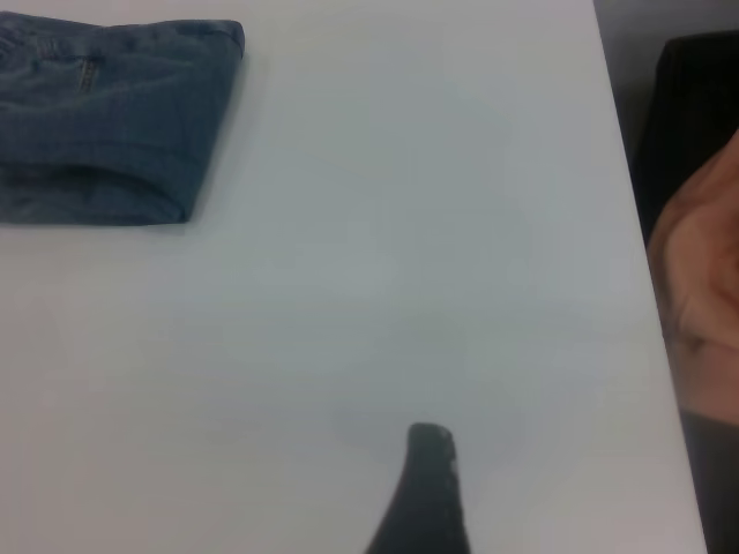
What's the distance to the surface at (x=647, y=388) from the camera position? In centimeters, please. 44.8 cm
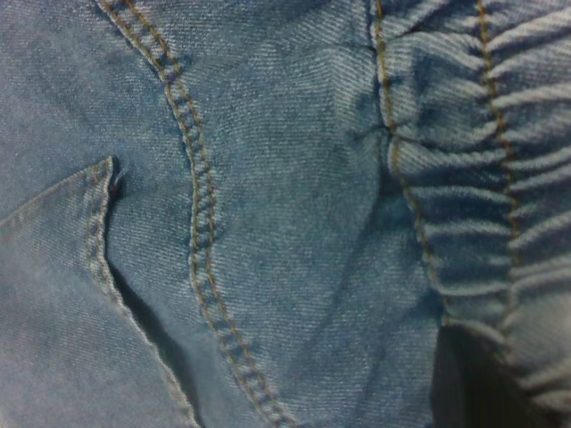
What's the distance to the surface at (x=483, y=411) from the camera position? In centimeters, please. 9.0 cm
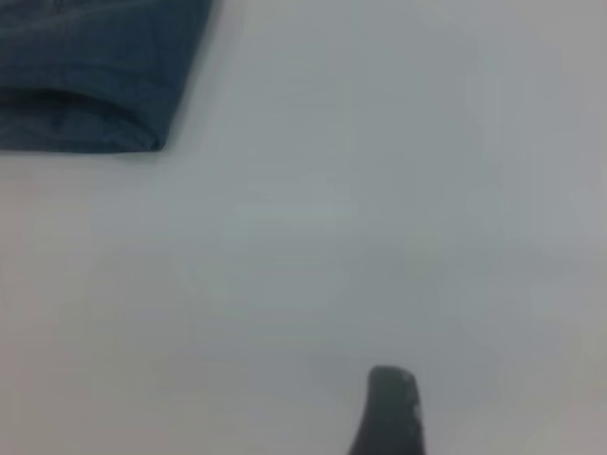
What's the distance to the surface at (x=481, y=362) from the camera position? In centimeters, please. 43.7 cm
